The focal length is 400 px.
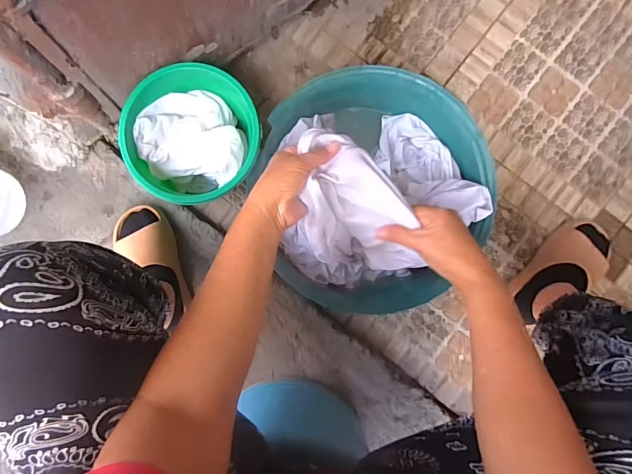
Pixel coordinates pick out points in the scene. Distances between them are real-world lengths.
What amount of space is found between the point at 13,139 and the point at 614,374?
0.85 metres

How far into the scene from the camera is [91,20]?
0.40 metres

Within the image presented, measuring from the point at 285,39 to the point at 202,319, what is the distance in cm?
58.4

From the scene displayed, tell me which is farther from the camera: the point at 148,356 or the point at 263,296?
the point at 263,296

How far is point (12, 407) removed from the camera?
0.23 metres

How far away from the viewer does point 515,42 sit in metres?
0.77

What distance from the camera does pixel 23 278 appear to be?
0.24m

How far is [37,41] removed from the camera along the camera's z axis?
37.4 centimetres

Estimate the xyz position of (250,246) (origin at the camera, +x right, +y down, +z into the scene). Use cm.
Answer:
(-6.3, 0.9, 37.3)

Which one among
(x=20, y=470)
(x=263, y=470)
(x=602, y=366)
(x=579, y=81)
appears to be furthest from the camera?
(x=579, y=81)

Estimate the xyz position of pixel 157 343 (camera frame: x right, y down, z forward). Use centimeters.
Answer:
(-13.3, 8.9, 32.0)

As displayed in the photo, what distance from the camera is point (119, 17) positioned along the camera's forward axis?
16.53 inches

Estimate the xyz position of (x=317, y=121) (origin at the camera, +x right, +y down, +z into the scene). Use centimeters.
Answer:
(-0.2, -19.2, 67.5)

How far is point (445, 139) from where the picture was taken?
672 mm

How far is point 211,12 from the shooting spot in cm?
51.8

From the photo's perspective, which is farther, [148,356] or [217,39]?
[217,39]

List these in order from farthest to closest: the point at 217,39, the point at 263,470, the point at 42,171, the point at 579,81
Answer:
the point at 579,81
the point at 42,171
the point at 217,39
the point at 263,470

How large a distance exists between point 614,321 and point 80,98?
66.7cm

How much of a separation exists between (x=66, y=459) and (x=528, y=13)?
922mm

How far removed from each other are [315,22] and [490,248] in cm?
50.7

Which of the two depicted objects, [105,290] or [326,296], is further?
[326,296]

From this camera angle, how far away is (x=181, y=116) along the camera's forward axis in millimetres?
588

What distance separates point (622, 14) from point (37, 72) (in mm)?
943
